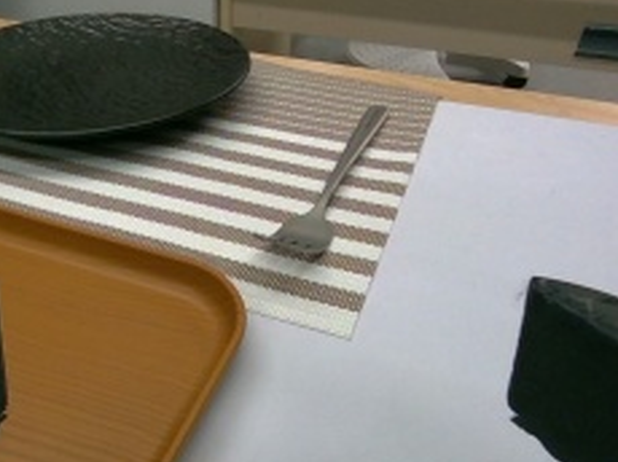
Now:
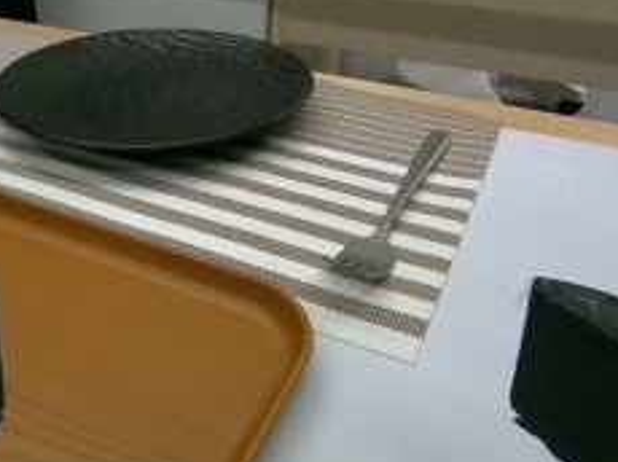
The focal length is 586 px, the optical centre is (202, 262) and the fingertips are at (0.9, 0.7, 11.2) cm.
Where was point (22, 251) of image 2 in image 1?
out of view
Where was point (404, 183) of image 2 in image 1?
[341, 159]
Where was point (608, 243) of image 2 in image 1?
[541, 209]
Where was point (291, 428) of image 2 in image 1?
[224, 410]
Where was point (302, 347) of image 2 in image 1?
[235, 328]
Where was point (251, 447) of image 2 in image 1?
[181, 432]
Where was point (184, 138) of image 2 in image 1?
[118, 123]
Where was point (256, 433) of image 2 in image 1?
[187, 418]
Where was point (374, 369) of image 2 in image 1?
[309, 345]
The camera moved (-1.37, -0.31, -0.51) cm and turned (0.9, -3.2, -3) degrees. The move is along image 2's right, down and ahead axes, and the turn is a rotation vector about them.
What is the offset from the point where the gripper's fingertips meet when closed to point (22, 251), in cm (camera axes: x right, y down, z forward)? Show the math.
In image 1: out of view, so can't triangulate
Depth by eye ≈ 26.4 cm
Right of the camera = (x - centre x) × depth / focal length = (22 - 202) × 26.4 / 586 = -8.1 cm
Down from the camera = (y - centre y) × depth / focal length = (251 - 262) × 26.4 / 586 = -0.5 cm
Offset = (right, down, depth) - fingertips = (-8.1, -0.5, 26.4) - (0.9, 0.7, 11.2) = (-9.0, -1.2, 15.2) cm
Between the fingers? no
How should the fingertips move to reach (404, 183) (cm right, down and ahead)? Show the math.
In image 1: (341, 159)
Lens distortion: small
Without the rotation = (341, 159) rotated by (-0.9, 3.2, 3) degrees = (381, 175)
Parallax in x = 381 - 404 = -23 px
Pixels from centre = 381 - 202 = 179 px
Depth = (focal length × move right - pixels from centre × move ahead) / parallax = (586 × (-1.37) - 179 × (-0.51)) / (-23) = (-802.82 - (-91.29)) / (-23) = -711.53 / (-23) = 30.9 cm
Right of the camera = (x - centre x) × depth / focal length = (404 - 202) × 30.9 / 586 = 10.7 cm
Down from the camera = (y - centre y) × depth / focal length = (183 - 262) × 30.9 / 586 = -4.2 cm
Offset = (right, down, depth) - fingertips = (10.7, -4.2, 30.9) - (0.9, 0.7, 11.2) = (9.8, -4.9, 19.7) cm
Between the fingers? no
